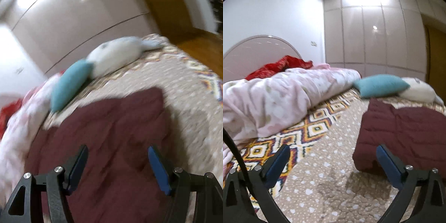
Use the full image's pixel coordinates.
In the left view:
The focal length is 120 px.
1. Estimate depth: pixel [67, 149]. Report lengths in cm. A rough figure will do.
27 cm
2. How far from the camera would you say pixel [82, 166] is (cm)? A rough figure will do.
10 cm
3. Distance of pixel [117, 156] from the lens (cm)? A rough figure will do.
20 cm
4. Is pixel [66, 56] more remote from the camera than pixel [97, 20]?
yes
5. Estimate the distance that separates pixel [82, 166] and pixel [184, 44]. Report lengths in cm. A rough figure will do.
234 cm
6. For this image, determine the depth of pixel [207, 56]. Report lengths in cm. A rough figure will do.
106 cm
